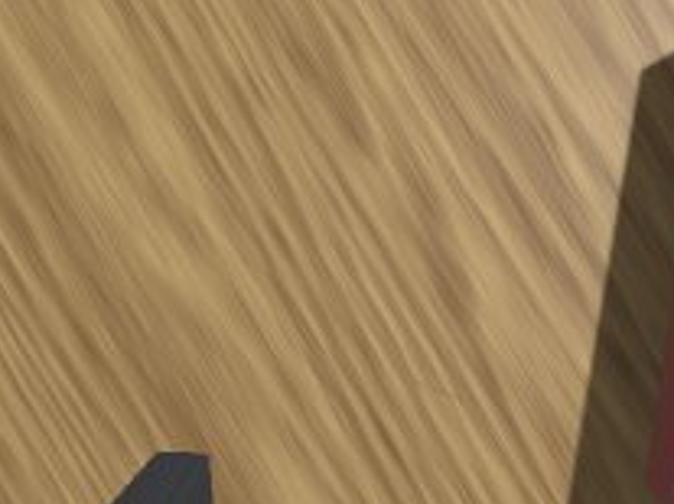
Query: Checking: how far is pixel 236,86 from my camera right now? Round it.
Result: 10 inches
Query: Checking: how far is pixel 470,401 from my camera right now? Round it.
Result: 9 inches
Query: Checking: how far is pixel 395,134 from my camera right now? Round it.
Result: 9 inches
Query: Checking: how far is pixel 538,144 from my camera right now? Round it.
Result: 9 inches
